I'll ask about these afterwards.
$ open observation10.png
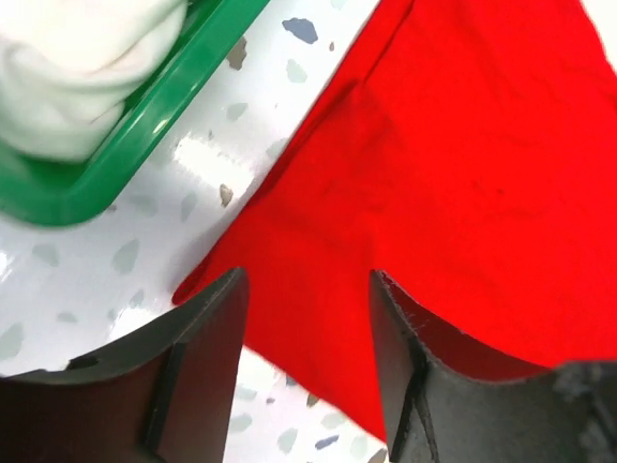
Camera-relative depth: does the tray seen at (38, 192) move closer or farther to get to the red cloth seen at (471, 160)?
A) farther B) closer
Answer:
A)
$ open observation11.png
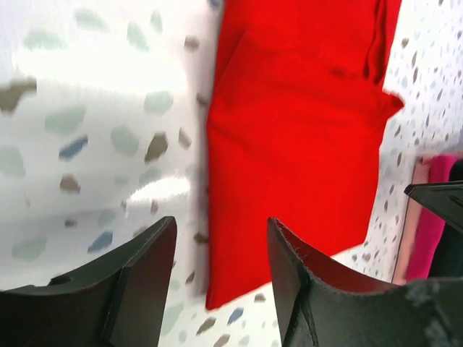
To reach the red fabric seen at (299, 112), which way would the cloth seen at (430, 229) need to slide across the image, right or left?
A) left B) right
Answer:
A)
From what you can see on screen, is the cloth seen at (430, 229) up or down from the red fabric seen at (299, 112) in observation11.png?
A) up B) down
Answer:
B)
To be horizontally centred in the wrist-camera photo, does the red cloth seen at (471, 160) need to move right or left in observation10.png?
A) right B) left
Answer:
B)
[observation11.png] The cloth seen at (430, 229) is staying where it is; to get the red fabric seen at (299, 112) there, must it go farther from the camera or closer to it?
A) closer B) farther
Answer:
B)
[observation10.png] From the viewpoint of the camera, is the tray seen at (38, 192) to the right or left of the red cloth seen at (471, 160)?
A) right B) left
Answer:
B)
